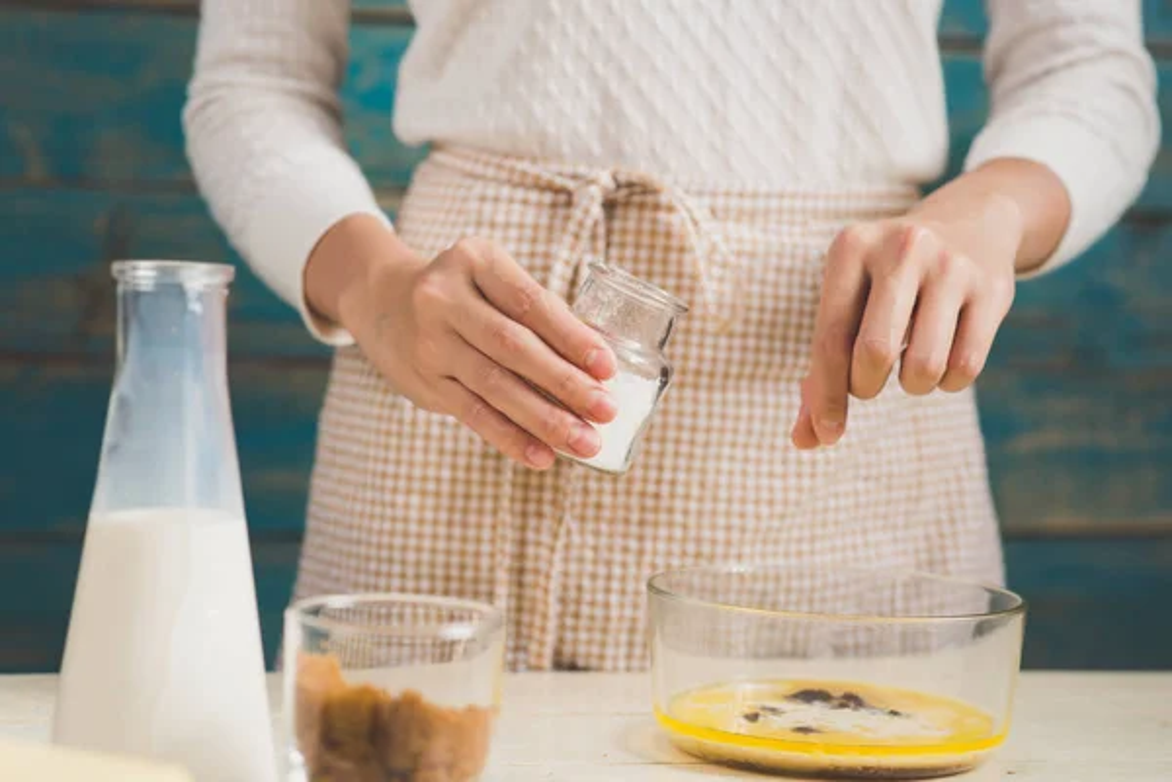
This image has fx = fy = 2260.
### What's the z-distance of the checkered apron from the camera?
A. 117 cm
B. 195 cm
A

